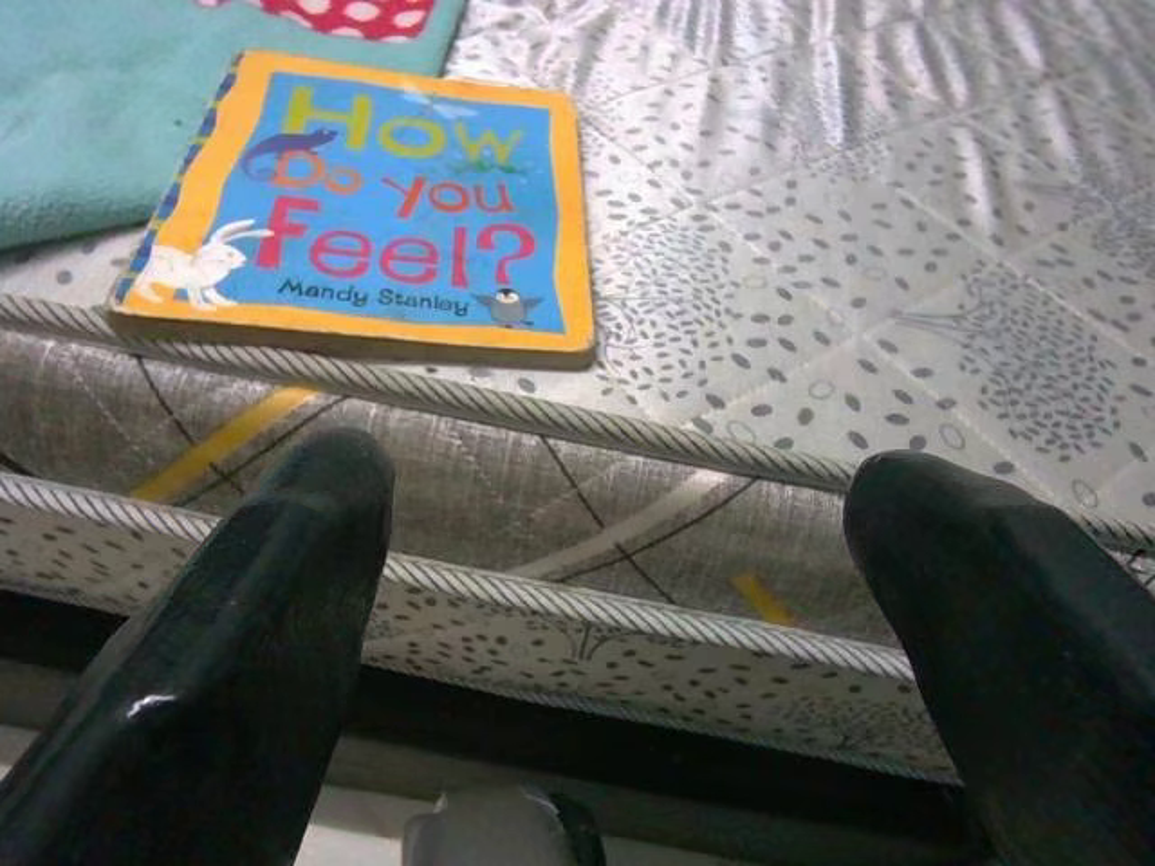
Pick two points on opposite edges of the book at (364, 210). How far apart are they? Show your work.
Physical size ≈ 17.1 cm
Edge pixels: (174, 184), (585, 242)
Apparent size = √((585 - 174)² + (242 - 184)²) = 415 px
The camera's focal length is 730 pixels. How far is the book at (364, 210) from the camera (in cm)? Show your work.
Depth = focal length · physical size / apparent size = 730 · 17.1 / 415 = 30.1 cm
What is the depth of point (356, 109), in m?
0.35
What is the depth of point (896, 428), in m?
0.28
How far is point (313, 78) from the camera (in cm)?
36.4
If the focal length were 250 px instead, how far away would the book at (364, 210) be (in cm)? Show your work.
Depth = focal length · physical size / apparent size = 250 · 17.1 / 415 = 10.3 cm
